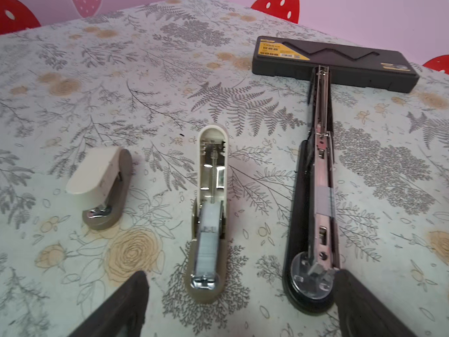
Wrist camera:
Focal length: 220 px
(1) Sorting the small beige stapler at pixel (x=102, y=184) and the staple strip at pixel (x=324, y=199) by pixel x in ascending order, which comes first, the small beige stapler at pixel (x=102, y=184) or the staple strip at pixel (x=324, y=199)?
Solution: the small beige stapler
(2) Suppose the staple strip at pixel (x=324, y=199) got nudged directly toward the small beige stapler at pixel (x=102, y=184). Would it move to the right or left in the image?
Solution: left
